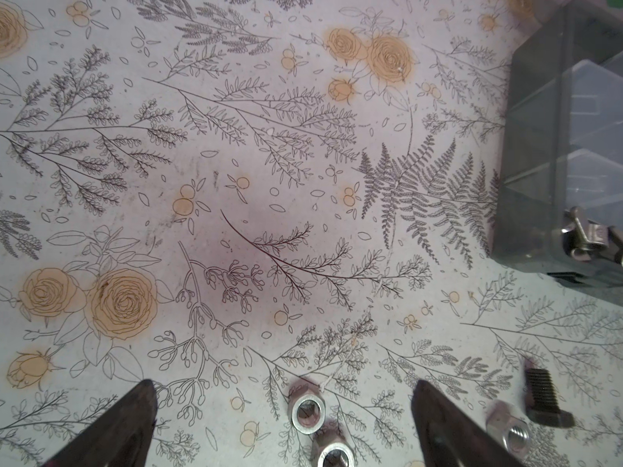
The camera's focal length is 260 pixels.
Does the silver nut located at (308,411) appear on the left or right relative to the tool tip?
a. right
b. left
a. right

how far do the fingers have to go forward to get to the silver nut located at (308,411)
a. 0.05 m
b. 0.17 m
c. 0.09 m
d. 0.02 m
a. 0.05 m

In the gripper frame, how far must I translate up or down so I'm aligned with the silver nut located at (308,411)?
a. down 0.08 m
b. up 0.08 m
a. down 0.08 m

